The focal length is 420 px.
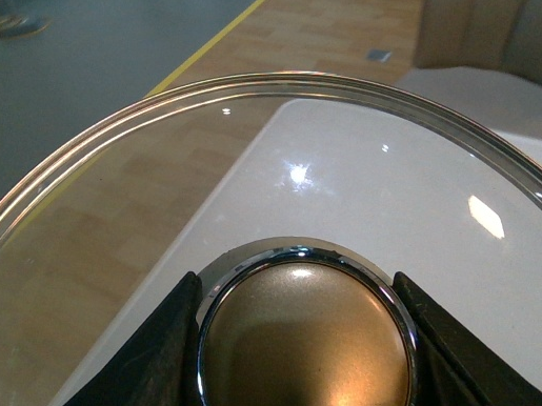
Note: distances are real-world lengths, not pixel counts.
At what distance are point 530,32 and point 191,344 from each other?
136.7 centimetres

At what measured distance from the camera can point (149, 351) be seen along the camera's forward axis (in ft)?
0.225

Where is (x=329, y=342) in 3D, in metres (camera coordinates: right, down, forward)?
(0.011, 0.026, 0.080)

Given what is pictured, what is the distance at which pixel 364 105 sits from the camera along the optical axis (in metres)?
0.172

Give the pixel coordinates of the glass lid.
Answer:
(129,212)

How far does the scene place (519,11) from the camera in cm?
113.7

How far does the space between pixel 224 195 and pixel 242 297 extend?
19.90 inches

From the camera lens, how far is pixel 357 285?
85 mm

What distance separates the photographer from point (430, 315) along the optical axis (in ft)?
0.264

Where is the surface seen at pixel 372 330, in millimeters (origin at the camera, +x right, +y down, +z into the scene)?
(19, 24, 81)

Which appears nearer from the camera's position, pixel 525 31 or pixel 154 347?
pixel 154 347

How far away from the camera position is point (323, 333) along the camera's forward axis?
81mm

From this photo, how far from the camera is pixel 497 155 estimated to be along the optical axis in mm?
159

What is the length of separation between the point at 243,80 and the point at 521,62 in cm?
129.4

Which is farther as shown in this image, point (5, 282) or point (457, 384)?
point (5, 282)

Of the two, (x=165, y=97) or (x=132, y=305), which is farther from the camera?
(x=132, y=305)

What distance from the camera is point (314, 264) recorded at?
0.282 ft

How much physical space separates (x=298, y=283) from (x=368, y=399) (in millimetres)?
24
